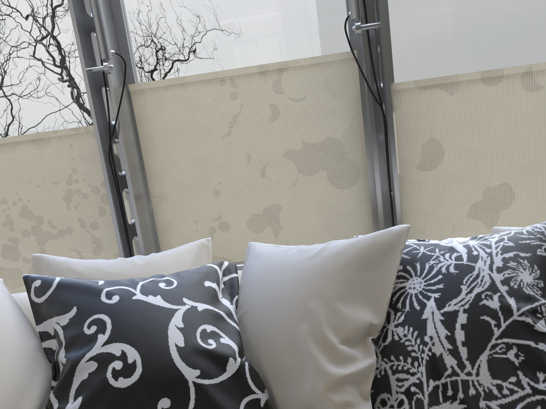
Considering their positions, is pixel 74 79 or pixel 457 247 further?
pixel 74 79

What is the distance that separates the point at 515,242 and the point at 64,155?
254cm

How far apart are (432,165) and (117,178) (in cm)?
175

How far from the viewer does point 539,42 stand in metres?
2.47

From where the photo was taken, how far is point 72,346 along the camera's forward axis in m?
1.06

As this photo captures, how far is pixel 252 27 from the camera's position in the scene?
263 cm

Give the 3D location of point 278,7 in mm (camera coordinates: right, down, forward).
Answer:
(28, -1082, 2590)

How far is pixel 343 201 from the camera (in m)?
2.71

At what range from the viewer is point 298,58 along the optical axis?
2.63m

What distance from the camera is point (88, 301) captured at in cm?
113

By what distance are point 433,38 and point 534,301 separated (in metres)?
1.85

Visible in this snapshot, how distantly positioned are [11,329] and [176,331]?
0.36 meters

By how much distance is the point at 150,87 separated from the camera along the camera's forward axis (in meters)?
2.69

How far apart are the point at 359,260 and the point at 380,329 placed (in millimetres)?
181

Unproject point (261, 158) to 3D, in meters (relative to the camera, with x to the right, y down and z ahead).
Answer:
(-0.07, -0.26, 2.71)

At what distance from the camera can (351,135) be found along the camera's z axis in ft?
8.60

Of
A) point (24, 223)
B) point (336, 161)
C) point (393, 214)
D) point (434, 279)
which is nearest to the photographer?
point (434, 279)

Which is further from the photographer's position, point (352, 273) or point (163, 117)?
point (163, 117)

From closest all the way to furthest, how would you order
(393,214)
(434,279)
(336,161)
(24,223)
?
(434,279) → (393,214) → (336,161) → (24,223)

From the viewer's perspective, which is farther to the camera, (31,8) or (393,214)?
(31,8)

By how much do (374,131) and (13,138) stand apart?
213 cm

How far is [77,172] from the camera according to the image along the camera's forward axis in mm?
2870

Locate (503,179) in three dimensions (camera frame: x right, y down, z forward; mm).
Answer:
(1253, -138, 2575)
